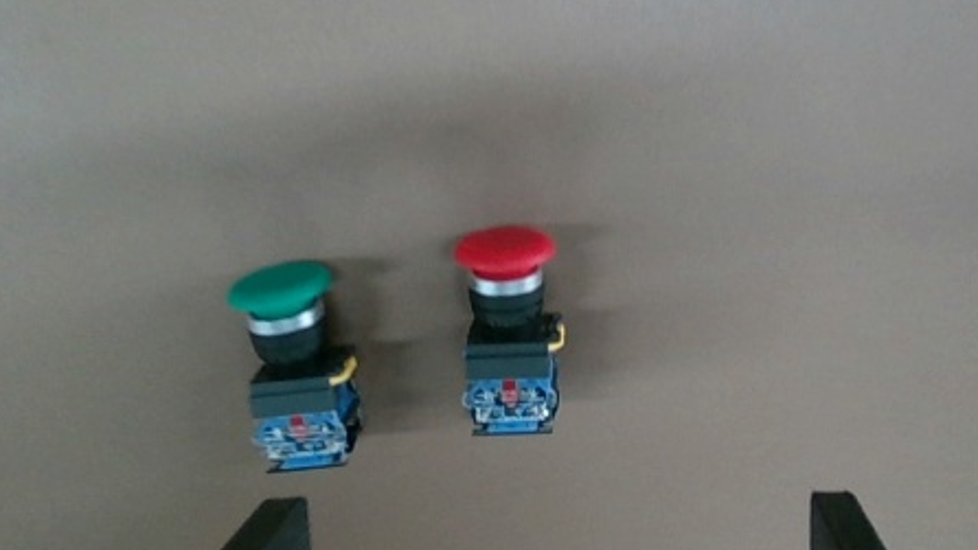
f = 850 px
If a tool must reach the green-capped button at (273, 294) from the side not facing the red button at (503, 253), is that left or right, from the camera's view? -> left
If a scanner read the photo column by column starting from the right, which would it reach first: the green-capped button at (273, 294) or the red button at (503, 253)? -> the red button
